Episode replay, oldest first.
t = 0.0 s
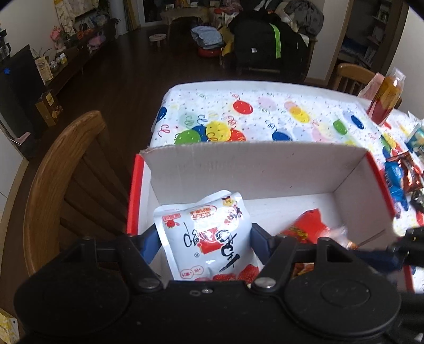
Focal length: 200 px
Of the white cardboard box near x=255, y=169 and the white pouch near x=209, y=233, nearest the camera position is the white pouch.
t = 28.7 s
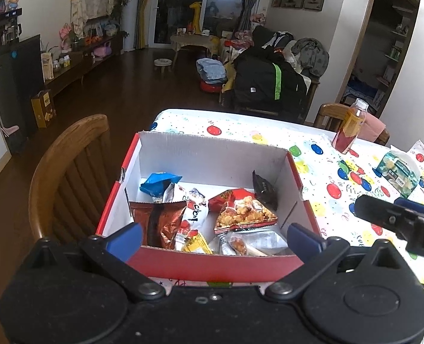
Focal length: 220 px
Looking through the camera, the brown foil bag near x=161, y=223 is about 0.28 m away.
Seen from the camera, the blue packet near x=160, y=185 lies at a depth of 0.36 m.
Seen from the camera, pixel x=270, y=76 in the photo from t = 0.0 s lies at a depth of 1.73 m.
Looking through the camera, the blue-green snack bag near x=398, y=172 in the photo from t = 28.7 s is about 0.52 m away.
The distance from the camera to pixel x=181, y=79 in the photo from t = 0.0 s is 1.77 m.
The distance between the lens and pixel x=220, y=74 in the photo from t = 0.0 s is 1.83 m.
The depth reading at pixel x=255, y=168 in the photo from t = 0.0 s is 0.22 m.
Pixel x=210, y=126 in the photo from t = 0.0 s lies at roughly 0.35 m from the camera.
